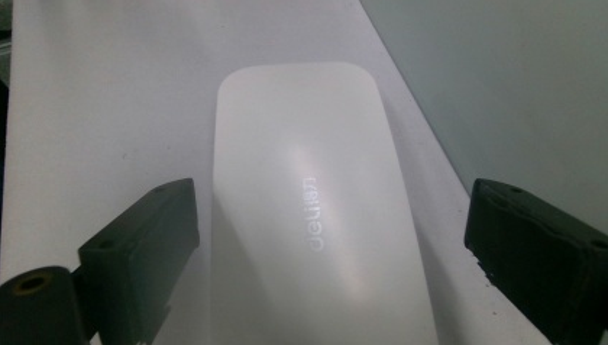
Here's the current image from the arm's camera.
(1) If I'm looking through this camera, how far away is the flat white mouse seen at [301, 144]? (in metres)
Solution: 0.119
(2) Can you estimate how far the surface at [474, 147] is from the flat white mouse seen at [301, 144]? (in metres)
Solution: 0.069
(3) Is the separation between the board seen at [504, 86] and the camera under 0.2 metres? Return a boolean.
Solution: True
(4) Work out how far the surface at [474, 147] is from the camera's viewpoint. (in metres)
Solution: 0.125
